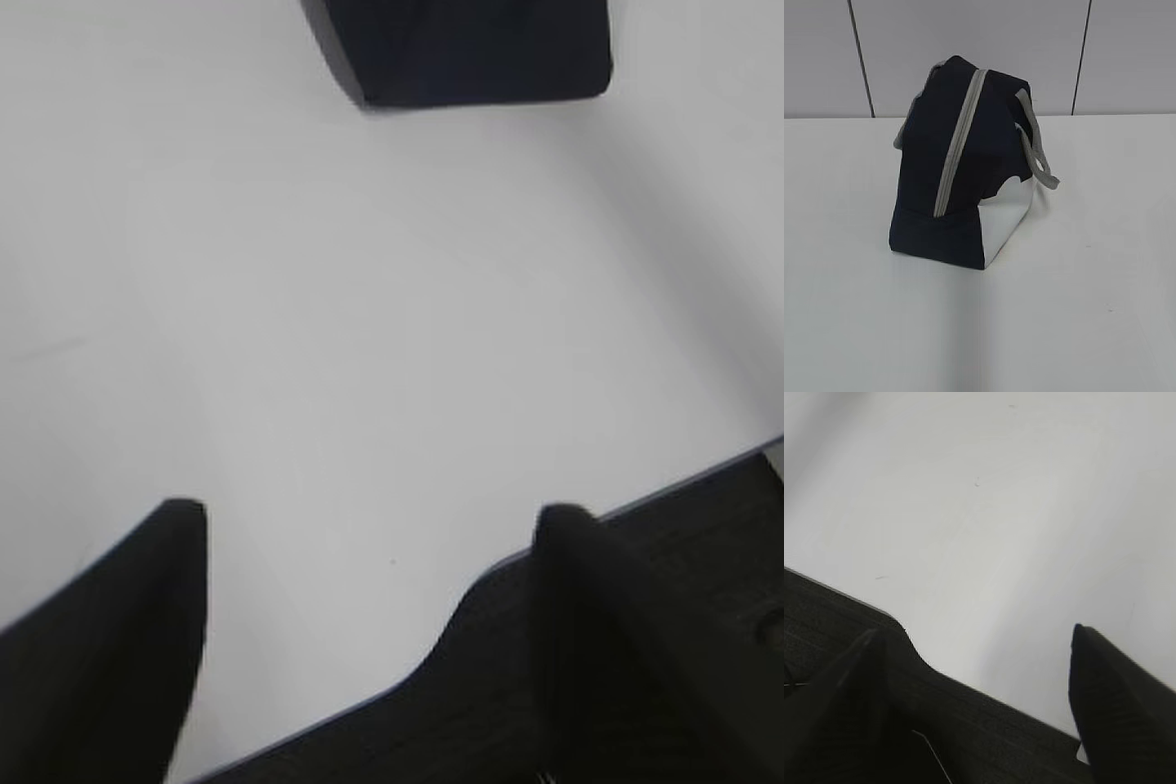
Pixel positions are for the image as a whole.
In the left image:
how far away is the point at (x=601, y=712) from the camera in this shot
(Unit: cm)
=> About 9.5 centimetres.
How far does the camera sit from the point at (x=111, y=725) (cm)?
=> About 7.9 centimetres.
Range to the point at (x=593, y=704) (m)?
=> About 0.098 metres.
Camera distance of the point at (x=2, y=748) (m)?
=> About 0.062 metres.
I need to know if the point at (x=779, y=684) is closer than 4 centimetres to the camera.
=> No.
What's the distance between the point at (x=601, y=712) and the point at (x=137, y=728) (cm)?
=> About 4.7 centimetres.
